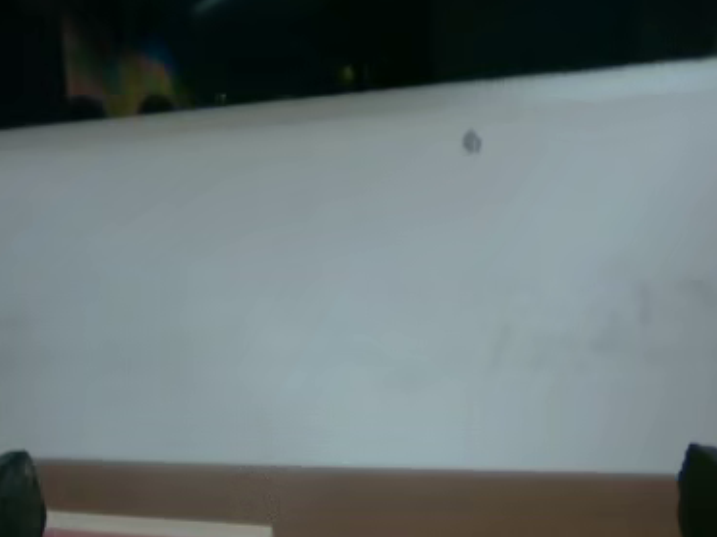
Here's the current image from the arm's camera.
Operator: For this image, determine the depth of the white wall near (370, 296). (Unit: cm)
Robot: About 65.1 cm
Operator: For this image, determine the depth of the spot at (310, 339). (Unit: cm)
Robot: About 66.8 cm
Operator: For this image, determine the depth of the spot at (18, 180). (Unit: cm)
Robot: About 69.0 cm
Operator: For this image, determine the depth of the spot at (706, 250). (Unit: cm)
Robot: About 58.8 cm
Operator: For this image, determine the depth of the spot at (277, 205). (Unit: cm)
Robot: About 65.0 cm
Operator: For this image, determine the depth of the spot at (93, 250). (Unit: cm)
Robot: About 68.9 cm
